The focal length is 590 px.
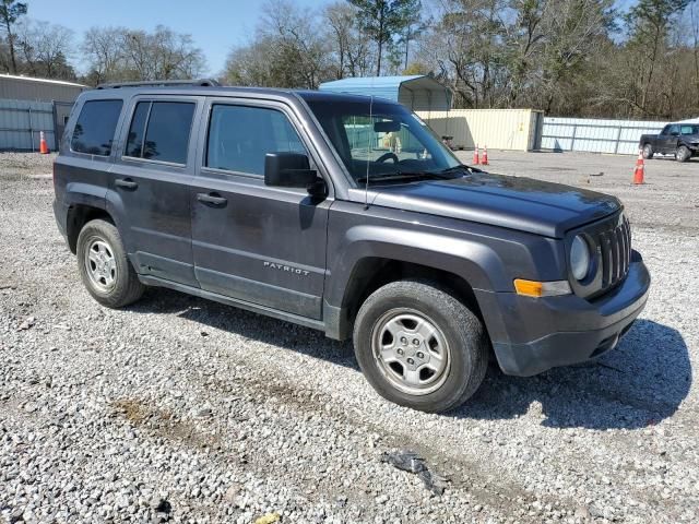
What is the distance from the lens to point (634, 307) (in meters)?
3.68

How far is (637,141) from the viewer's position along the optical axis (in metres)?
36.2

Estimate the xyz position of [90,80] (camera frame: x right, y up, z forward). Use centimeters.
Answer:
(-3014, 2113, 6812)

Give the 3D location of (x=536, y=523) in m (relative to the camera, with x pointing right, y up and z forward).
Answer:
(0.89, -1.25, 2.80)

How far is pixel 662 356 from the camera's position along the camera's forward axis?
4.68 m

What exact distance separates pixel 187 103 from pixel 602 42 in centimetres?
5200

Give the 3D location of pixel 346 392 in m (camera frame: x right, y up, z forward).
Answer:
(-0.02, -0.90, 4.05)

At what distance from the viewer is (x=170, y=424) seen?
357 cm

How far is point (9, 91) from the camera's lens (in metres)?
35.8

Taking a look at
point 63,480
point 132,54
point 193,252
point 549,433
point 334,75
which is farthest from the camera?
point 132,54

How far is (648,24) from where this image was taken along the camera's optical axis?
1886 inches

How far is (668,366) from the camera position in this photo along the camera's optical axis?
14.8 feet

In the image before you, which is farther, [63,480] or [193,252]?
[193,252]

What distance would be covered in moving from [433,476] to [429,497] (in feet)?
0.62

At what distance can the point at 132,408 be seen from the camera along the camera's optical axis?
12.3ft

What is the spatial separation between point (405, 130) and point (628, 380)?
2.54 metres

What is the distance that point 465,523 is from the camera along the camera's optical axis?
279 centimetres

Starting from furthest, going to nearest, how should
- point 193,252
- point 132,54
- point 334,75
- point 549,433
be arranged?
1. point 132,54
2. point 334,75
3. point 193,252
4. point 549,433

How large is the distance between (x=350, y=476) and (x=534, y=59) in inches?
2036

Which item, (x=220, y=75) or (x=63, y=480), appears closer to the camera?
(x=63, y=480)

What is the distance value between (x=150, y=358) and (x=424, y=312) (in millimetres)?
2222

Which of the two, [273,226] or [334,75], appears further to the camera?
[334,75]

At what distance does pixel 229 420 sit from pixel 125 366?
46.7 inches
